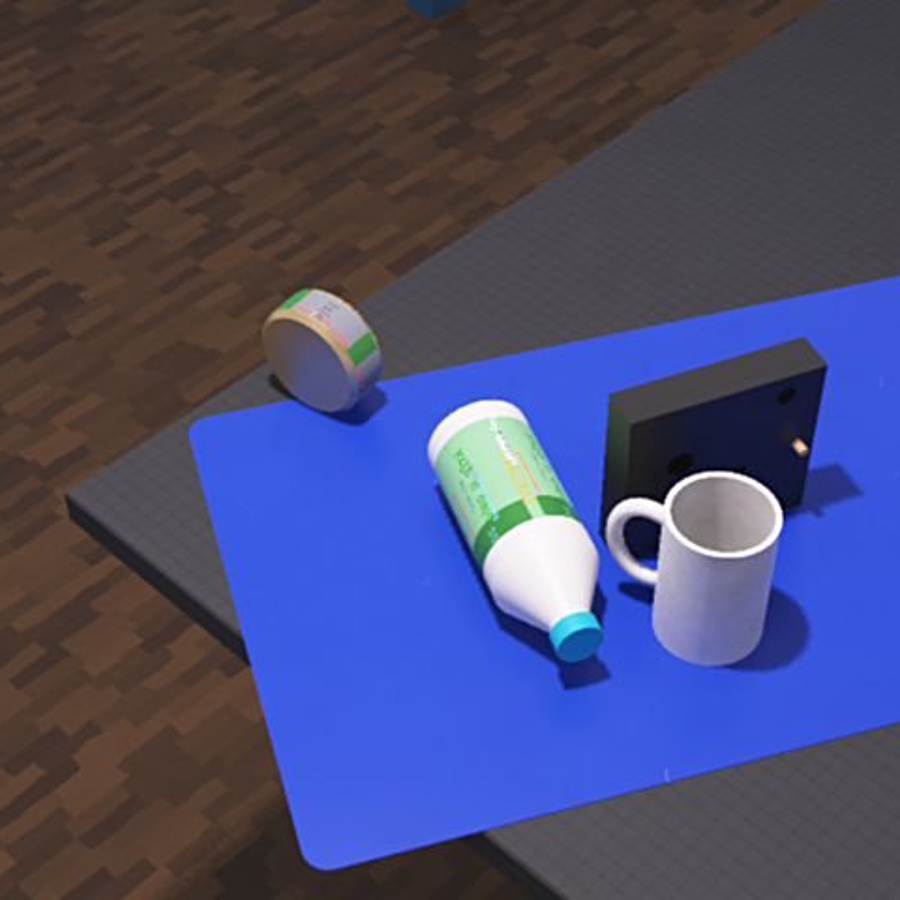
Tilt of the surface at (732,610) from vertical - 0°
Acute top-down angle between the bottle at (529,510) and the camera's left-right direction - 71°
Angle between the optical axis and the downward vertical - 45°
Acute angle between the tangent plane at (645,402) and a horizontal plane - 0°
